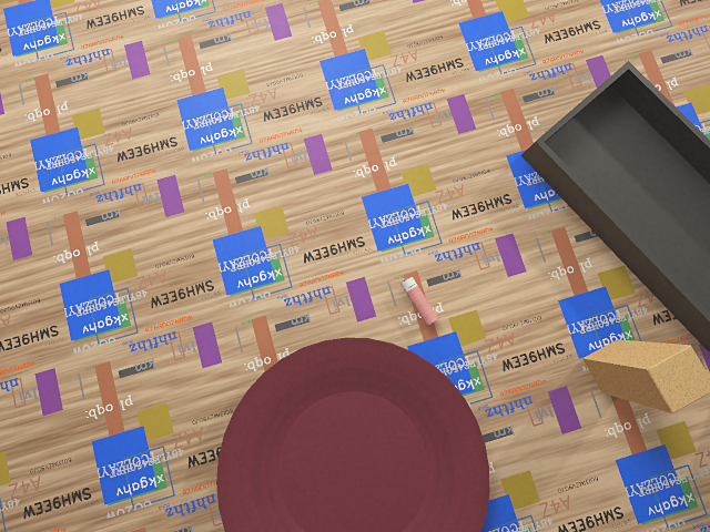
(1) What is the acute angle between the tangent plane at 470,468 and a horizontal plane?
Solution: approx. 20°
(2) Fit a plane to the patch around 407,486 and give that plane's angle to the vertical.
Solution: approx. 90°
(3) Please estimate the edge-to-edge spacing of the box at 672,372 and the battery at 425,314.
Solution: approx. 15.3 centimeters
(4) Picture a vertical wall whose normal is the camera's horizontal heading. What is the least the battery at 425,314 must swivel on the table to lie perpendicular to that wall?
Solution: approx. 32°
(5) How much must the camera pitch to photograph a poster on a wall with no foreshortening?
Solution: approx. 83°
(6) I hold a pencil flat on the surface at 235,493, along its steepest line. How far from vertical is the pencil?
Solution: approx. 70°
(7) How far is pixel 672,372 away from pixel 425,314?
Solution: approx. 20.5 centimeters
